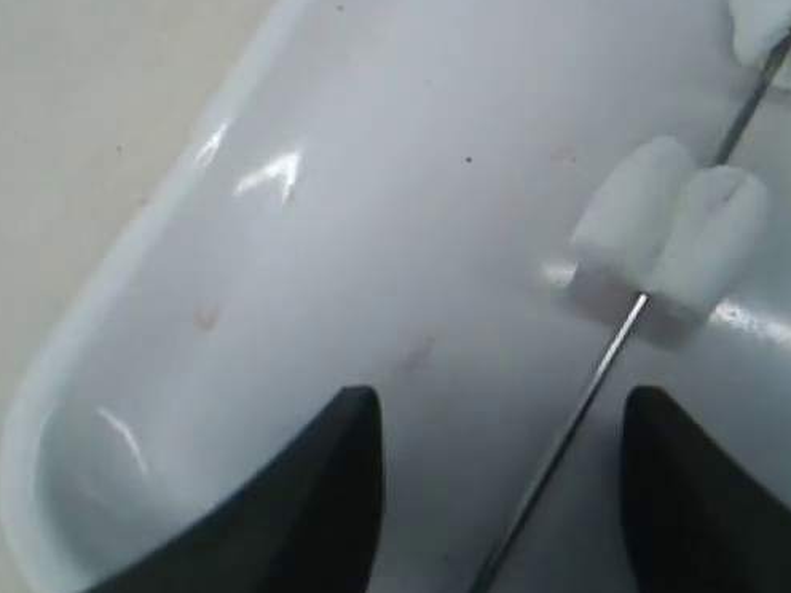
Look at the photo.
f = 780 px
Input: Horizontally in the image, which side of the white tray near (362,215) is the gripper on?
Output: Right
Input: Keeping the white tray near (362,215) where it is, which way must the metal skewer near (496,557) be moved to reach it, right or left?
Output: Left
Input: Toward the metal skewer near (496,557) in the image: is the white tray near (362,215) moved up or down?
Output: Down
